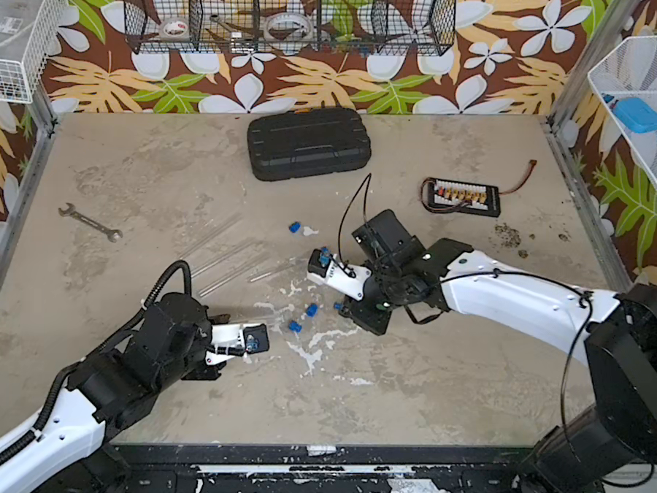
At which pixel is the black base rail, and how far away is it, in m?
(304, 488), 0.767 m
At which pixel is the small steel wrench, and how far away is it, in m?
(69, 209), 1.076 m
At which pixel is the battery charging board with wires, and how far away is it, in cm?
(439, 193), 107.9 cm
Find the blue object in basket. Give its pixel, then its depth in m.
(639, 116), 0.872 m
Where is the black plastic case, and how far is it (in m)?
(299, 142), 1.102 m
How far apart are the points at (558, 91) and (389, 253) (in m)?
0.76
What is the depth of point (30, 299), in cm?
95.2
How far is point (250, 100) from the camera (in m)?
1.25
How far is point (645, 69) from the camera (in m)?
0.99
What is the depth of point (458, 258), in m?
0.63
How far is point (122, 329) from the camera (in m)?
0.65
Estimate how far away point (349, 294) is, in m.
0.79
